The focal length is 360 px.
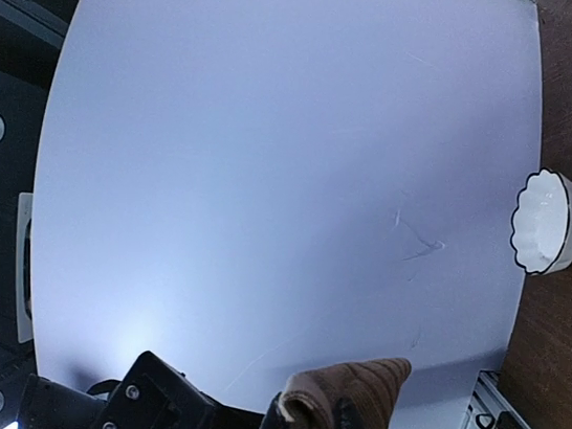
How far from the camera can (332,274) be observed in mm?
557

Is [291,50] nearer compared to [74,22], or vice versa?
[291,50]

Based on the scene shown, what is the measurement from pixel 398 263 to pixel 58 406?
497mm

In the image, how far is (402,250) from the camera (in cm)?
54.2

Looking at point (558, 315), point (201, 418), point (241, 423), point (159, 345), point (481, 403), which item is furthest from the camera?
point (159, 345)

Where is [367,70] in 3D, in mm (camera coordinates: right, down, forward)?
(131, -237, 541)

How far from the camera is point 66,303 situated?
2.048 feet

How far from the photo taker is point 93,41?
0.60 metres

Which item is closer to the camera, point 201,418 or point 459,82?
point 201,418

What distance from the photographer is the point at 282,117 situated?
1.839 ft

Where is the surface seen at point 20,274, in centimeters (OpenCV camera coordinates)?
(-168.4, 36.6, 179.4)

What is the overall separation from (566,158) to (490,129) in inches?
6.35

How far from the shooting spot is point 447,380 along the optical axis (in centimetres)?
53.6

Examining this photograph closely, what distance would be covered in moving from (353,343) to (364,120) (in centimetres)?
36.5

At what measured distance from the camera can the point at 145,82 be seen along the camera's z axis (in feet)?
1.93

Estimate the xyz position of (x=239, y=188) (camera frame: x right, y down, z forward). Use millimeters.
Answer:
(-75, -41, 572)

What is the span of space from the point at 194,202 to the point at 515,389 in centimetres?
58.8

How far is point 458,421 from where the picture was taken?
53.4 centimetres

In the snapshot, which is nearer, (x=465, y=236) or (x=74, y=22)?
(x=465, y=236)

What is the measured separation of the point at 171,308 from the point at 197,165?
252mm

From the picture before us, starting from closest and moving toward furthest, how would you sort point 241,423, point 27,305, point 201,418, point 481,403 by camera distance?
point 201,418 → point 241,423 → point 481,403 → point 27,305

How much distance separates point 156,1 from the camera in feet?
1.92

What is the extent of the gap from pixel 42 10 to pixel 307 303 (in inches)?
91.01
